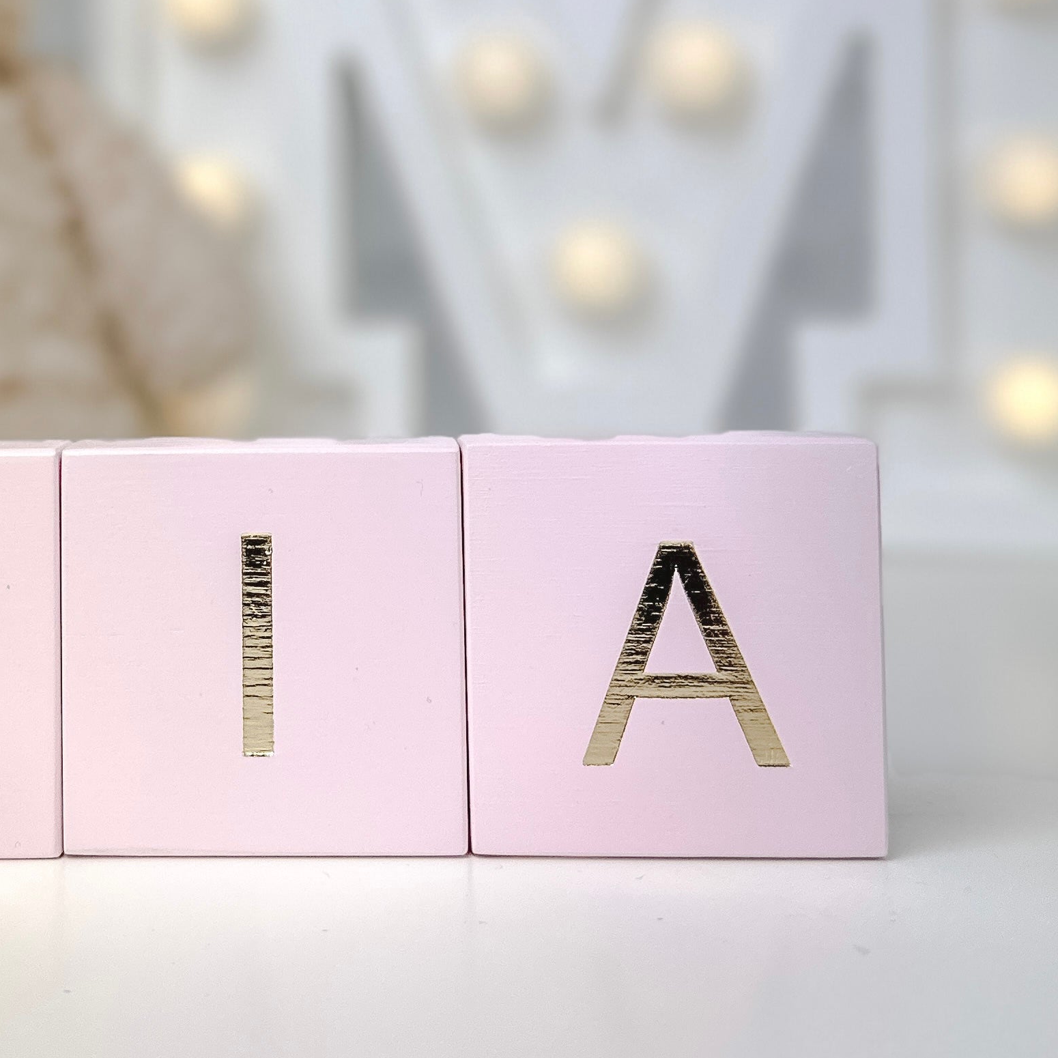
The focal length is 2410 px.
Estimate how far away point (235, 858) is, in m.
0.293
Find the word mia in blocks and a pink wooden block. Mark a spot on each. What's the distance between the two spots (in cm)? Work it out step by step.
Word mia in blocks: pixel (273, 650), depth ≈ 29.0 cm
Pink wooden block: pixel (605, 663), depth ≈ 28.6 cm
Gap across the image ≈ 4.0 cm
Depth gap = 29.0 − 28.6 = 0.4 cm
Straight-line distance = √(gap across the image² + depth gap²) = √(4.0² + 0.4²) = 4.0 cm
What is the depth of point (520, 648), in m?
0.288
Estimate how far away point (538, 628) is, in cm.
28.8
